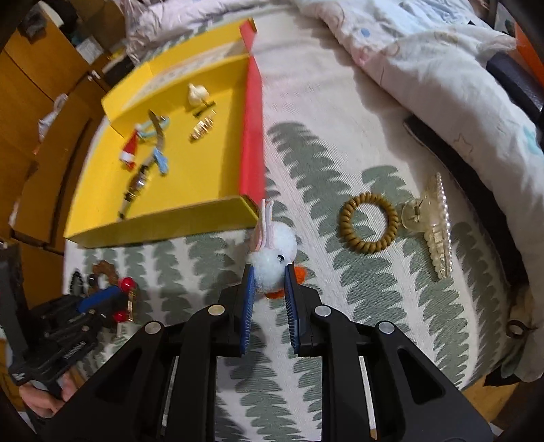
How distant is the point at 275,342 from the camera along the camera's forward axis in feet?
0.532

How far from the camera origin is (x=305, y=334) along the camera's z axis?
0.227 feet

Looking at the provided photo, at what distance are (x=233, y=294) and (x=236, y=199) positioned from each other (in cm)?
7.2

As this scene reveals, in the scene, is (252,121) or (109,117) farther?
(109,117)

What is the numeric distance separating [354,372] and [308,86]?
1.043 ft

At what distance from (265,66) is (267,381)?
44.1 cm

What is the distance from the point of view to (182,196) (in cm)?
22.7

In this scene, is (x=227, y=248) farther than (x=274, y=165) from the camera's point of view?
No

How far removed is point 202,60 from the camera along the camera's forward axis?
1.021ft

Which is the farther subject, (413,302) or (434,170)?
(434,170)

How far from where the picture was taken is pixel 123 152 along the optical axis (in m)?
0.277

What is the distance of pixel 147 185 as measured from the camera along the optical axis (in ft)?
0.843

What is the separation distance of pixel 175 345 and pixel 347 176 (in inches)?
7.66

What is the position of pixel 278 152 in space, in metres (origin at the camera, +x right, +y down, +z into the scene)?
(0.011, -0.071, 0.220)

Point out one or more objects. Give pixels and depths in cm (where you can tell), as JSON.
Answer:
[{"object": "rumpled duvet", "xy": [425, 68]}, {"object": "white fluffy bunny clip", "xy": [277, 243], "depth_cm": 12.8}, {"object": "brown coil hair tie", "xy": [368, 222]}]

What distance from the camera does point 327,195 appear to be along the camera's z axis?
191 mm

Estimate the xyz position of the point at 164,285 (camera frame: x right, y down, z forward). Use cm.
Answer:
(-11.7, 7.5, 21.0)

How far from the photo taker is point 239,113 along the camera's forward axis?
25.9 cm
